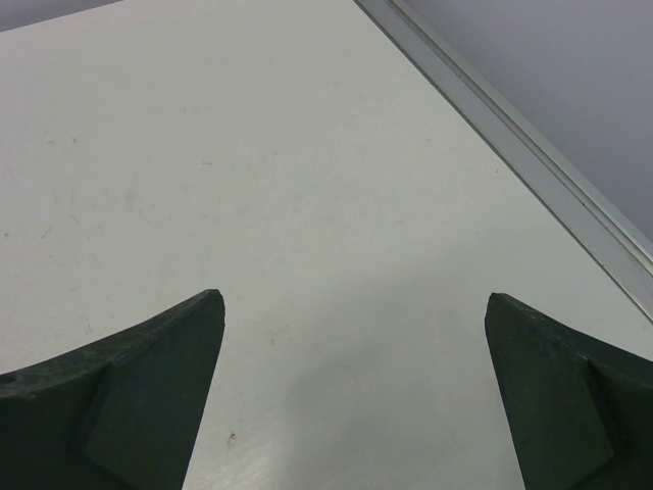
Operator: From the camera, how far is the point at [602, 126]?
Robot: 27.9 centimetres
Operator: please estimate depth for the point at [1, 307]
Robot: 26.5 centimetres
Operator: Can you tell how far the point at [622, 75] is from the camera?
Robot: 25.3 centimetres
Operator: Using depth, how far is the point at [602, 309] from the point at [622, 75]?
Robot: 14.4 centimetres
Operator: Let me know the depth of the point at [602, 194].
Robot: 27.9 centimetres
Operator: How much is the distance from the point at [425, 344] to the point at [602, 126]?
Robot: 19.3 centimetres
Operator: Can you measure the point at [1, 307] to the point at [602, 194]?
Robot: 37.5 centimetres
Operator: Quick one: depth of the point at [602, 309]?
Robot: 23.3 centimetres
